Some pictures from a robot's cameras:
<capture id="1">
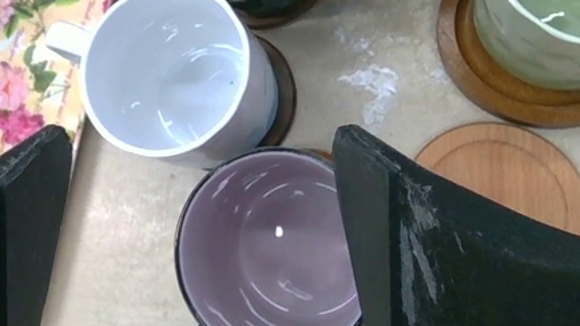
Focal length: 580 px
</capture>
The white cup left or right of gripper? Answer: left
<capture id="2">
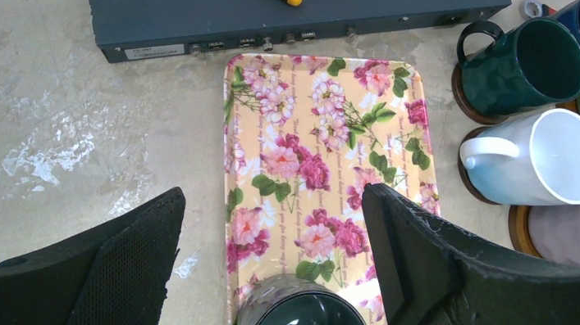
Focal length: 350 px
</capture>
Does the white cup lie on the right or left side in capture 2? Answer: right
